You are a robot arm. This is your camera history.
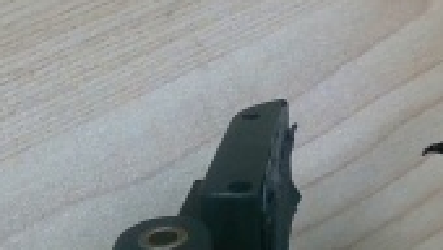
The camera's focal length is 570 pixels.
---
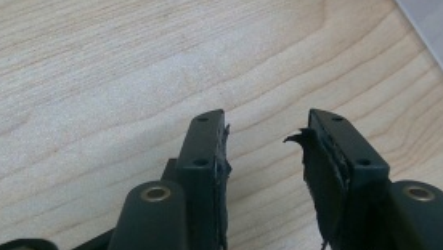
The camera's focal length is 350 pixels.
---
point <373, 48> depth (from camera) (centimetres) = 15
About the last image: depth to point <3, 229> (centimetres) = 12
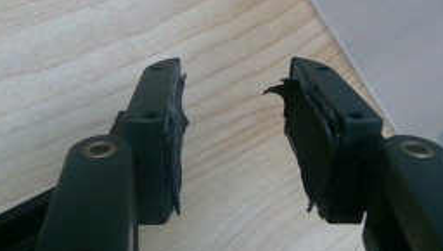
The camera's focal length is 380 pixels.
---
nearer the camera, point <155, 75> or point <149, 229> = point <155, 75>
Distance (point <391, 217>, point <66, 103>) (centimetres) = 12
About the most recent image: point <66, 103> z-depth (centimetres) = 14
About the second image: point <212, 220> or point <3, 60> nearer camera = point <212, 220>
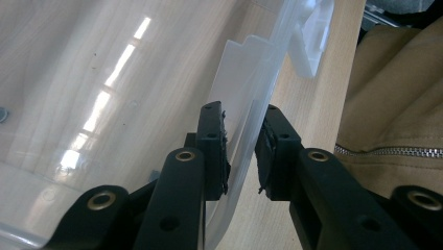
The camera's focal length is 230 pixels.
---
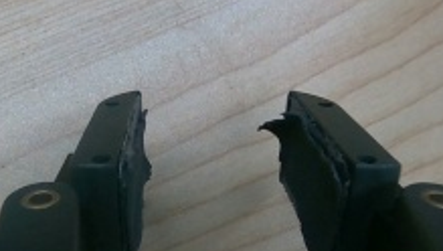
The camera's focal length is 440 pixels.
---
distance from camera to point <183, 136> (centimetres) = 12
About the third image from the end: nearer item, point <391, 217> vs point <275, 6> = point <391, 217>
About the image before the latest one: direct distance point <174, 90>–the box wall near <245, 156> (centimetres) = 12
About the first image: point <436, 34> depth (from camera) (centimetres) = 14
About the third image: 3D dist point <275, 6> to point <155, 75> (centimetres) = 11
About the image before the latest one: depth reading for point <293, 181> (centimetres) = 8
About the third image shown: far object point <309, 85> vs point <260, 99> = point <260, 99>
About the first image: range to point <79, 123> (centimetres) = 14
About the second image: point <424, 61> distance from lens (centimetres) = 15
